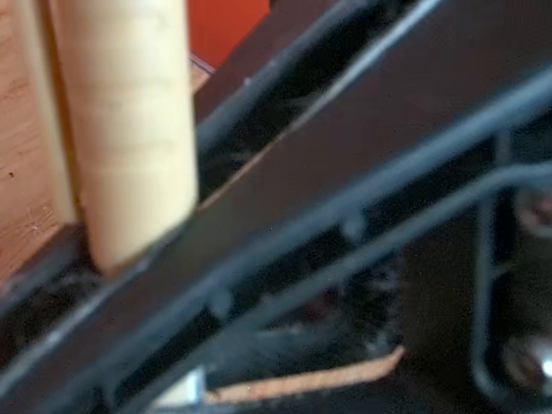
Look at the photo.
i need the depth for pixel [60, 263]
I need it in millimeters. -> 62 millimeters
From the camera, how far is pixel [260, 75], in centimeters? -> 7 centimeters
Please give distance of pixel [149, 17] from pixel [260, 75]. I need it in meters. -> 0.03 meters
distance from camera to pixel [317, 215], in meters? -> 0.05 meters
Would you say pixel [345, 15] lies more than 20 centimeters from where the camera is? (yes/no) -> No
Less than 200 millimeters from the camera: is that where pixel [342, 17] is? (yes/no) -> Yes
